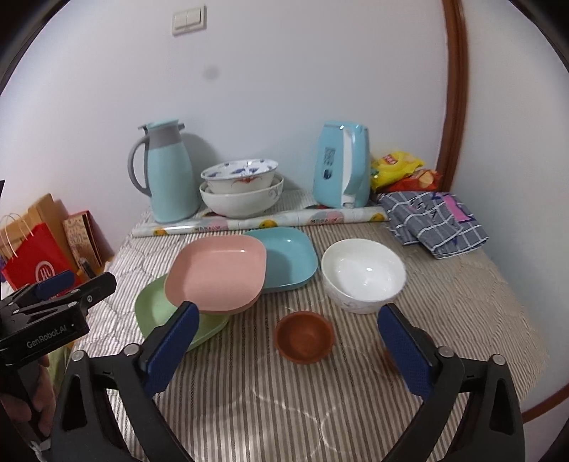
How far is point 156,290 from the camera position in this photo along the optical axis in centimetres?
30.1

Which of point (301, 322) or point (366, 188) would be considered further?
point (366, 188)

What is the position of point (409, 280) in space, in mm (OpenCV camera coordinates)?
(213, 67, 340)

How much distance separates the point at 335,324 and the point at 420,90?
0.70 meters

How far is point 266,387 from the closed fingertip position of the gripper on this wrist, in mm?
158

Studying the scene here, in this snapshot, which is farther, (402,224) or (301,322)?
(402,224)

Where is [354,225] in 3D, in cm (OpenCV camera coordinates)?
(14.7, -3.9, 47.4)

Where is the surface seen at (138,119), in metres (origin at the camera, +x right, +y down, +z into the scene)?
(-0.409, -0.335, 0.421)

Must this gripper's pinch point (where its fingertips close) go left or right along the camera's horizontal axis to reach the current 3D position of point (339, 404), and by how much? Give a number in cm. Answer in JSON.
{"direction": "right", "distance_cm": 5.6}

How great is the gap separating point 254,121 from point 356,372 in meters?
0.57

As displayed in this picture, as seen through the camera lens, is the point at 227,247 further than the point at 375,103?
No

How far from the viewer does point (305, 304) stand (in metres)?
0.31

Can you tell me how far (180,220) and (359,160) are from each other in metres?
0.42

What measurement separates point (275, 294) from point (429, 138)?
2.289 feet

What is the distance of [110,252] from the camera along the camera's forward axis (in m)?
0.64

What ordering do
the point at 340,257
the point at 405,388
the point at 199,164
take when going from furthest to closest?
the point at 199,164 → the point at 340,257 → the point at 405,388

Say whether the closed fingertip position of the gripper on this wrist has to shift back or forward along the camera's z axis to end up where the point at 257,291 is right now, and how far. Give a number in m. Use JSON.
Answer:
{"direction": "forward", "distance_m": 0.130}

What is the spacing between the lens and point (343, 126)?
41.3cm

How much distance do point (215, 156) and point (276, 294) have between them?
0.41 metres

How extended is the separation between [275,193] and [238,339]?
29.7cm

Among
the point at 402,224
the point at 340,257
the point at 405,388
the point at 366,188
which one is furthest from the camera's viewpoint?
the point at 366,188

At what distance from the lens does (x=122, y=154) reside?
1.528 ft

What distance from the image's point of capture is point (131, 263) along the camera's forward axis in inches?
14.57

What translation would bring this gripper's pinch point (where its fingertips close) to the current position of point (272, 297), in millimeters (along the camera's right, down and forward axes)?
(-25, 47, 192)

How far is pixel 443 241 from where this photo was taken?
0.38m

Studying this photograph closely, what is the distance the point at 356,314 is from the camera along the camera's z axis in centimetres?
29.4

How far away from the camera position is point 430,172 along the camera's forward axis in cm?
47.3
